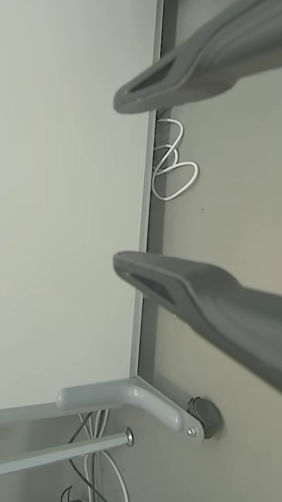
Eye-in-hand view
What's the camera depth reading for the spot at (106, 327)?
80.9 centimeters

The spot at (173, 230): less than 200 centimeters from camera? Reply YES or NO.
YES

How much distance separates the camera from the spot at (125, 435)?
98.0 centimeters

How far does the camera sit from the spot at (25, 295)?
69.8 centimeters

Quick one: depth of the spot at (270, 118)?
65.1 centimeters

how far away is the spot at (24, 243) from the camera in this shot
68.2 centimeters

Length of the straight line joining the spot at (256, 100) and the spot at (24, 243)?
51.4 centimeters

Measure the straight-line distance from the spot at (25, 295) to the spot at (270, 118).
55.4 centimeters

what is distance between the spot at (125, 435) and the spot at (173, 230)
51.1 centimeters

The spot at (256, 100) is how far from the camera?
67.3 centimeters

